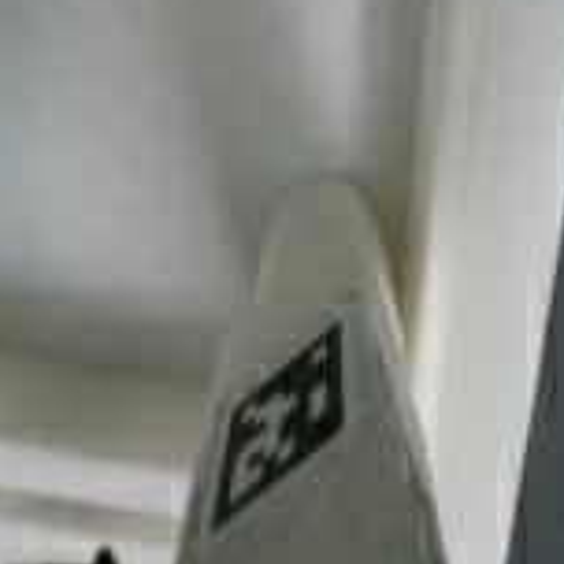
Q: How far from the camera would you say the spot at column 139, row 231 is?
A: 14.7 centimetres
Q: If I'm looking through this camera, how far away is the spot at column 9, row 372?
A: 14.8 centimetres
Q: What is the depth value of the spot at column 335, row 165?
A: 14.1 centimetres
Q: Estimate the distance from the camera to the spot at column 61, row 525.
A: 13.6 centimetres
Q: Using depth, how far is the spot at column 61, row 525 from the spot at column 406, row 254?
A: 8.6 centimetres
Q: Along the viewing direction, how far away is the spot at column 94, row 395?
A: 14.6 centimetres
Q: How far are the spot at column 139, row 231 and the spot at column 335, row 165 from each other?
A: 4.9 centimetres
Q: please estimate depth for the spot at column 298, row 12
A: 13.5 centimetres
